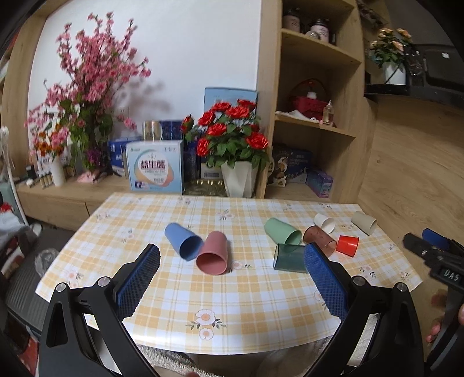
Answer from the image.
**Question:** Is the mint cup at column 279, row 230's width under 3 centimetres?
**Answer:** No.

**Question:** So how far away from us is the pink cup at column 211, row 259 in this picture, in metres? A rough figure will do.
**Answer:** About 0.42 metres.

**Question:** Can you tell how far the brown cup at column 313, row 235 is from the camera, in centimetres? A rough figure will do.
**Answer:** About 46 centimetres.

